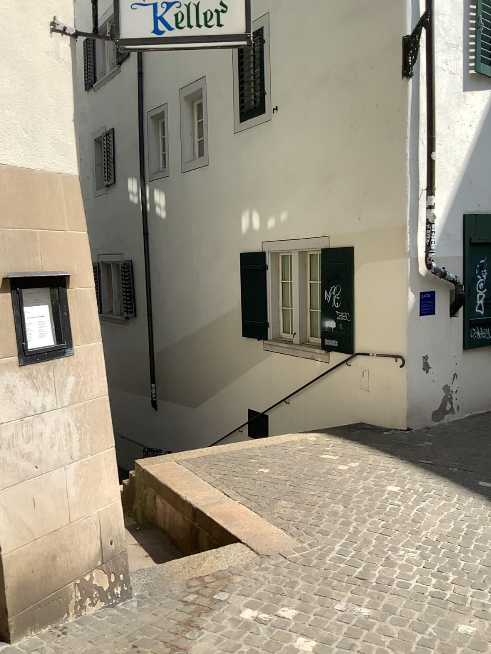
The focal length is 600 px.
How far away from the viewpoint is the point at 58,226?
3.09m

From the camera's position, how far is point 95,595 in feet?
10.5

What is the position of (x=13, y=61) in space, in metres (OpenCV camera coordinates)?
(-1.10, -1.26, 2.83)

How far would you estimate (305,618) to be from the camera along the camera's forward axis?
3107 mm

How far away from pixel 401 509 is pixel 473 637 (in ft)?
5.23

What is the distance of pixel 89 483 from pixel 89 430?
0.28 m

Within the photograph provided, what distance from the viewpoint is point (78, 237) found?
3196mm

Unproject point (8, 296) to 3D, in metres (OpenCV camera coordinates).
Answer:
(-1.12, -0.15, 2.82)

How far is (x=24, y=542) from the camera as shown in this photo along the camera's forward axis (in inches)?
113

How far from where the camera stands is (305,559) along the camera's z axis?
12.6 ft

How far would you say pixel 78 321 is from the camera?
3.19m

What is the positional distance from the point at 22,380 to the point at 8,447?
32 centimetres

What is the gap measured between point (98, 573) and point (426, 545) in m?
2.10

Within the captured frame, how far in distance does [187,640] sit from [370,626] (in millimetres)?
918

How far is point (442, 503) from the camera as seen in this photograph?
4.61 meters

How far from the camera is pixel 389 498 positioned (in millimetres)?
4773

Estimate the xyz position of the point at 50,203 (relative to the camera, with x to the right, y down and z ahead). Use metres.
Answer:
(-0.99, -0.63, 3.04)

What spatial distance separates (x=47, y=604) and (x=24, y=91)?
8.31 feet
